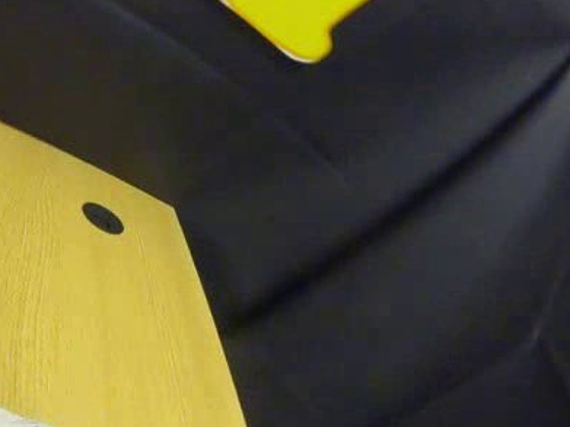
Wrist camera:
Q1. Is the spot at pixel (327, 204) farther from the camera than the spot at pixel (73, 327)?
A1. yep

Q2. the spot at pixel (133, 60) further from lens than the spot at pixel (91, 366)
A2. yep

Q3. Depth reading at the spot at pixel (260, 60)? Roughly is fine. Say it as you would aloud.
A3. five hundred sixty-one millimetres

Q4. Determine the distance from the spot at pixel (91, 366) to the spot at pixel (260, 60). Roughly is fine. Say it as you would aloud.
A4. four hundred forty-six millimetres

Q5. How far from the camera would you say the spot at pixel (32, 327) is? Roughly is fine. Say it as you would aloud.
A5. two hundred ninety-one millimetres

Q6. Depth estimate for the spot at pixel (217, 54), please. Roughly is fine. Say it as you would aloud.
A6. five hundred forty-one millimetres

